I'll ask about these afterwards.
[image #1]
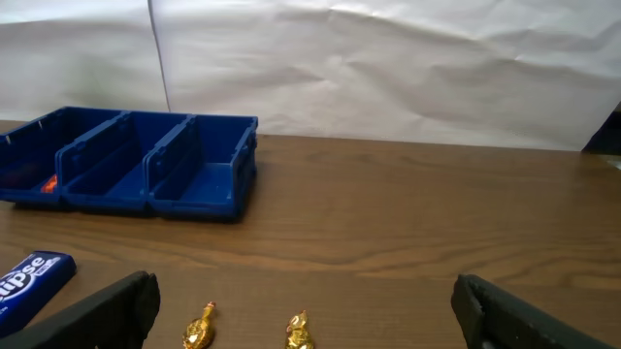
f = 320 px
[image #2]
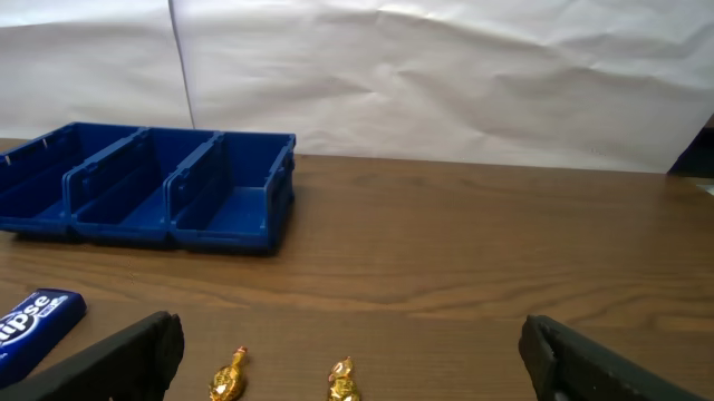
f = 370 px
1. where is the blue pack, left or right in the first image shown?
Left
